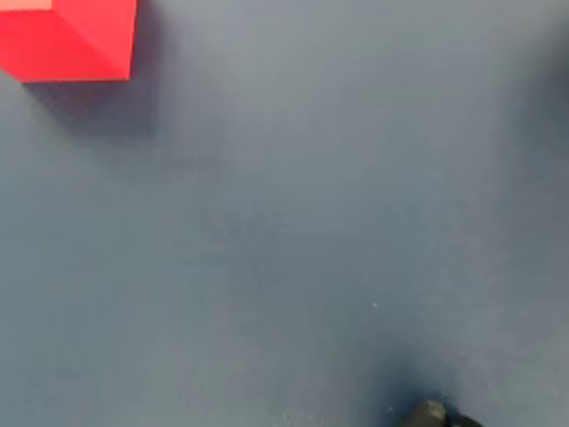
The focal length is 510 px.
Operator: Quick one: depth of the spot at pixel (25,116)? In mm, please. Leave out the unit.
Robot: 182
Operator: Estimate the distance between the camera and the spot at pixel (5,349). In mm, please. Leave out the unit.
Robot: 168
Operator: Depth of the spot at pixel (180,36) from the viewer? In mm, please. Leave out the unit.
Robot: 178
